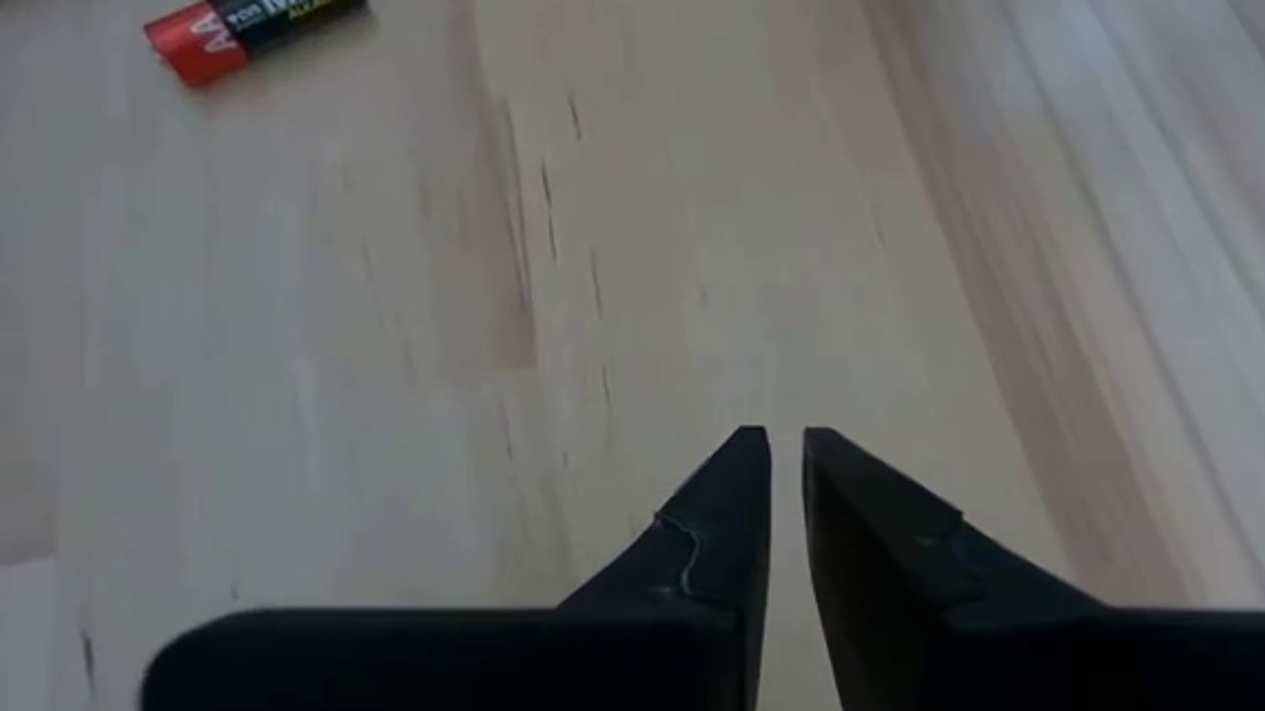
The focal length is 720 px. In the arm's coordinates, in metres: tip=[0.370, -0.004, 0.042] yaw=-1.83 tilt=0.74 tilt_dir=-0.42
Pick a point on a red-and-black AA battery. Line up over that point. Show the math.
Red-and-black AA battery: at (255, 21)
Where the gripper would land: (727, 505)
Offset right in the picture: about -0.115 m
Offset up in the picture: about 0.107 m
Picture right, in the arm's axes = (cos(yaw), sin(yaw)) = (cos(-1.83), sin(-1.83)) = (-0.256, -0.967)
Picture up, in the arm's axes = (-sin(yaw), cos(yaw)) = (0.967, -0.256)
Move = offset right * picture right + offset up * picture up = -0.115 * (-0.256, -0.967) + 0.107 * (0.967, -0.256) = (0.133, 0.084) m
Goal = tip + move = (0.370, -0.004) + (0.133, 0.084) = (0.503, 0.080) m
Distance to move = sqrt(0.133^2 + 0.084^2) = 0.157 m
Lined up already (within 0.02 m)? 0.157 >= 0.02, so no
